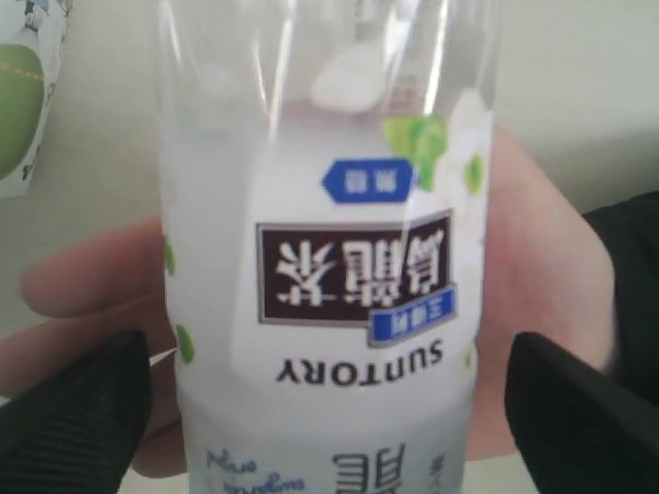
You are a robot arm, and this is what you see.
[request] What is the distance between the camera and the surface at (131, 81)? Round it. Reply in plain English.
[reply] In this image, the depth of the surface at (131, 81) is roughly 8 inches.
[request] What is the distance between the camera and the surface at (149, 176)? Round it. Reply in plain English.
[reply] In this image, the depth of the surface at (149, 176) is roughly 9 inches.
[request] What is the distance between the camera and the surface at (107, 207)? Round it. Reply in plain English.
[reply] In this image, the depth of the surface at (107, 207) is roughly 9 inches.
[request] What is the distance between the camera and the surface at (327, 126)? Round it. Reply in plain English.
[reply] In this image, the depth of the surface at (327, 126) is roughly 3 inches.
